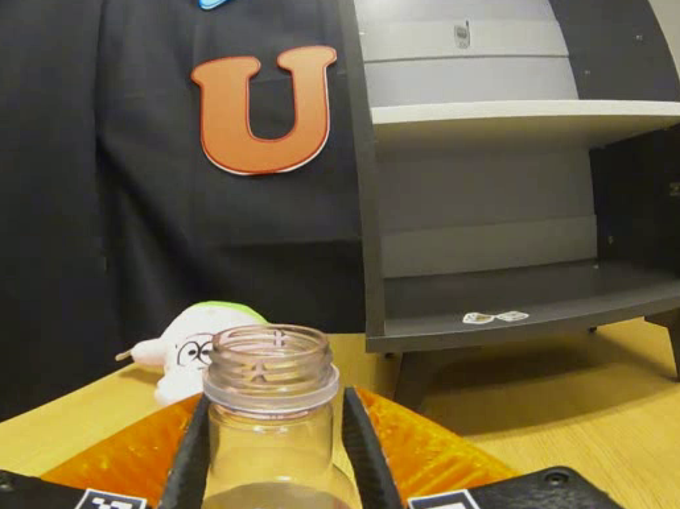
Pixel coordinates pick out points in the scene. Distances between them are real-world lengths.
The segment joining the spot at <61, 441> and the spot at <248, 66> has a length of 0.800 m.
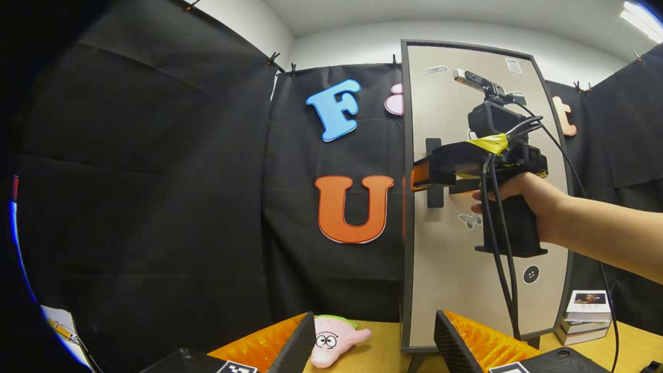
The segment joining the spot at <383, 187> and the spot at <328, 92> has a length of 0.600 m.
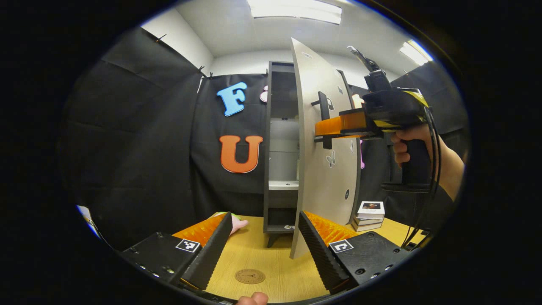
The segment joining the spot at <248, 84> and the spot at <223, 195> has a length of 1.025 m.
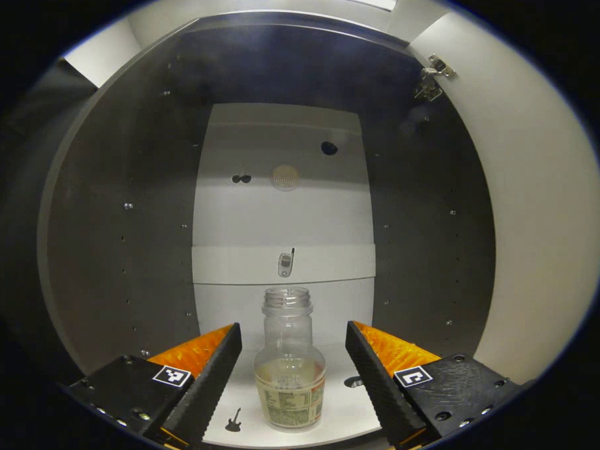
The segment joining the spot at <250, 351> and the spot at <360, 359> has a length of 0.301 m.
